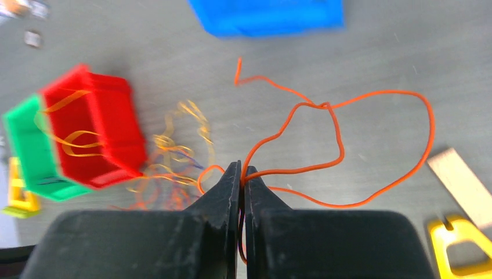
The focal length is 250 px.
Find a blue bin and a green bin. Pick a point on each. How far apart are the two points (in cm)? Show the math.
Blue bin: pixel (231, 17), depth ≈ 27.9 cm
Green bin: pixel (46, 183), depth ≈ 47.0 cm
Gap in the image plane ≈ 42.3 cm
Depth gap = 47.0 - 27.9 = 19.1 cm
Total distance = √(gap in the image plane² + depth gap²) = √(42.3² + 19.1²) = 46.4 cm
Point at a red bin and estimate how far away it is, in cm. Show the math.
Pixel: (100, 113)
Opposite edges: (78, 65), (110, 184)
Span in pixels = √((110 - 78)² + (184 - 65)²) = 123 px
Real span ≈ 19.0 cm
Depth = focal length · real span / span in pixels = 250 · 19.0 / 123 = 38.6 cm
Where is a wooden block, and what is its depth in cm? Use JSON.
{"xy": [465, 187], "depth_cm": 23.8}
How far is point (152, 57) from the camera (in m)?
0.401
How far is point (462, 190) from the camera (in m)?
0.240
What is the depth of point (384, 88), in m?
0.272
